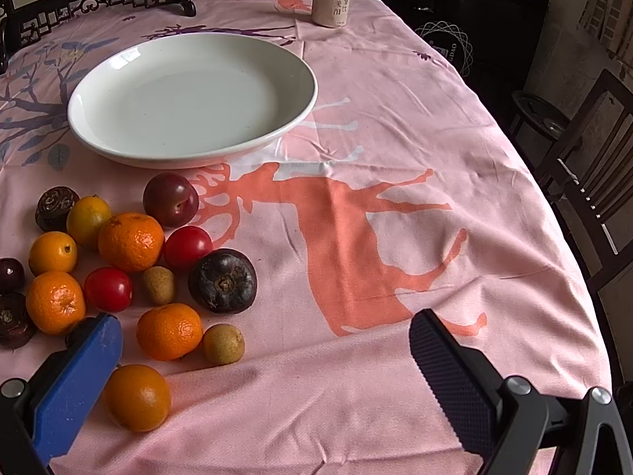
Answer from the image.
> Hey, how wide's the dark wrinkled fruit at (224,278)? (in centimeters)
4.1
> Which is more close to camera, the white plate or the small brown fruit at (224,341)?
small brown fruit
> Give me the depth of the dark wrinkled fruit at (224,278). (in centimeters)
20.0
